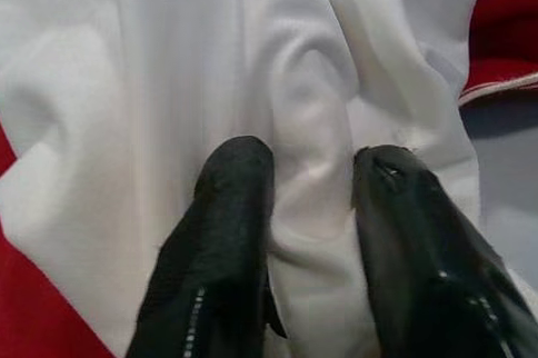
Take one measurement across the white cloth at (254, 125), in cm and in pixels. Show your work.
Real size ≈ 11.3 cm
Opposite edges: (2, 125), (461, 125)
Size in the image = 461 - 2 = 459 px
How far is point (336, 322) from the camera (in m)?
0.083
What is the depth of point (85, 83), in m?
0.101
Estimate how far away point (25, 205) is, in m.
0.090
